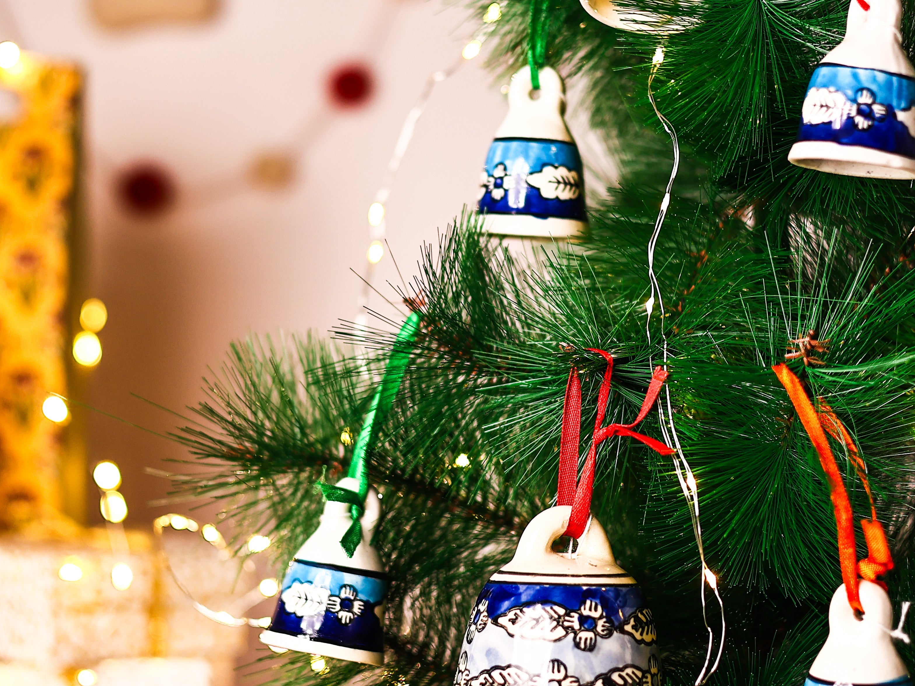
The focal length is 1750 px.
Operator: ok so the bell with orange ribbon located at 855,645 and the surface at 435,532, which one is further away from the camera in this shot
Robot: The surface at 435,532 is further away.
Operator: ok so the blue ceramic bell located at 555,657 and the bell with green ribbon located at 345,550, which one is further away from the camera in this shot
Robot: The bell with green ribbon is further away.
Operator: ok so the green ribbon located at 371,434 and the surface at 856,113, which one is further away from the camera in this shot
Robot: The green ribbon located at 371,434 is further away.
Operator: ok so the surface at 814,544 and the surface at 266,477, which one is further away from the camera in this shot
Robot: The surface at 266,477 is further away.
